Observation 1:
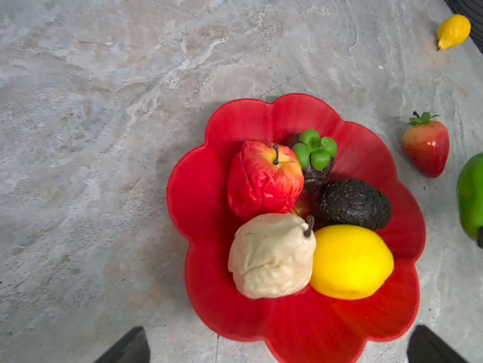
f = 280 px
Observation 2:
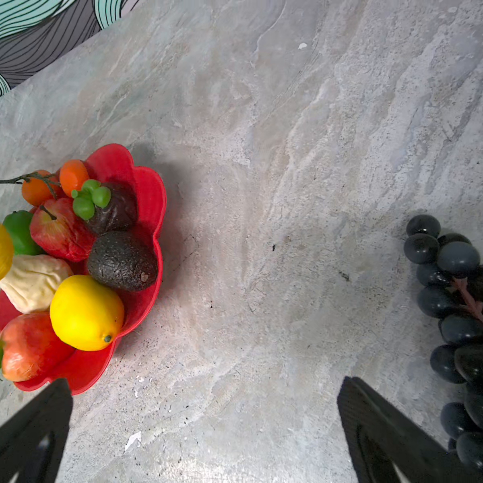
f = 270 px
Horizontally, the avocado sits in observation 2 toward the left.
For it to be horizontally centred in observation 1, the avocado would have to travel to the left.
